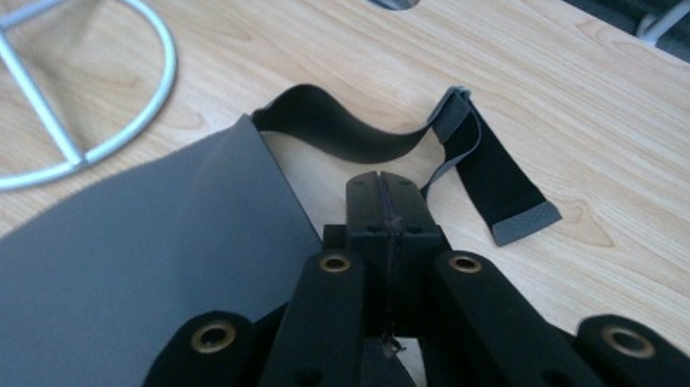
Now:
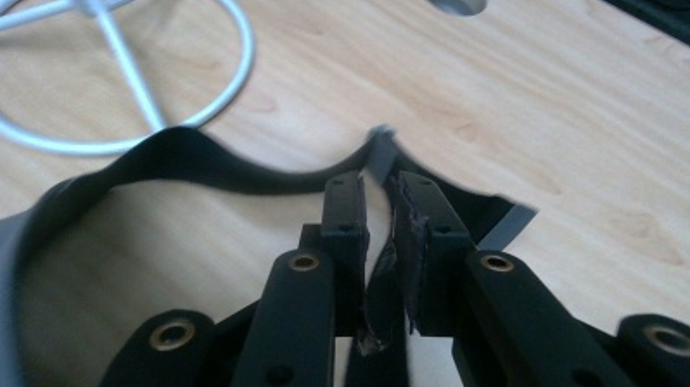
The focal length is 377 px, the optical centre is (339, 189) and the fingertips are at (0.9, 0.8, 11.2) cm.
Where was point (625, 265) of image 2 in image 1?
[559, 251]
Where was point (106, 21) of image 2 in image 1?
out of view
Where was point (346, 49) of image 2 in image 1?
[277, 53]
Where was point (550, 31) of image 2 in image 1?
[485, 21]
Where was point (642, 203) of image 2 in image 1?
[576, 189]
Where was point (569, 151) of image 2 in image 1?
[504, 142]
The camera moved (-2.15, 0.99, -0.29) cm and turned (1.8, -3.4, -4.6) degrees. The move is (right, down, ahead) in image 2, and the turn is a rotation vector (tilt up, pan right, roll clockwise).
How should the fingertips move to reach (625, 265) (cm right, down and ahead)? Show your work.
Same point in image 1: (559, 251)
Lens distortion: small
Without the rotation = (559, 251) rotated by (-1.8, 3.4, 4.6) degrees = (585, 285)
Disparity in x = 585 − 625 = -40 px
Pixels from centre = 585 − 339 = 246 px
Depth = (focal length × move right − pixels from centre × move ahead) ÷ disparity = (377 × (-2.15) − 246 × (-0.29)) ÷ (-40) = (-810.55 − (-71.34)) ÷ (-40) = -739.21 ÷ (-40) = 18.5 cm
Right of the camera ≈ 14.2 cm
Down from the camera ≈ 3.8 cm
Offset = (right, down, depth) − fingertips = (14.2, 3.8, 18.5) − (0.9, 0.8, 11.2) = (13.3, 3.0, 7.3) cm
Between the fingers? no
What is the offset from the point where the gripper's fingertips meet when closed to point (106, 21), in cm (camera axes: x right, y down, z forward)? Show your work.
Same point in image 1: out of view, so can't triangulate
Estimated depth ≈ 17.5 cm
Right of the camera ≈ -11.0 cm
Down from the camera ≈ -7.9 cm
Offset = (right, down, depth) − fingertips = (-11.0, -7.9, 17.5) − (0.9, 0.8, 11.2) = (-11.9, -8.7, 6.3) cm
Between the fingers? no
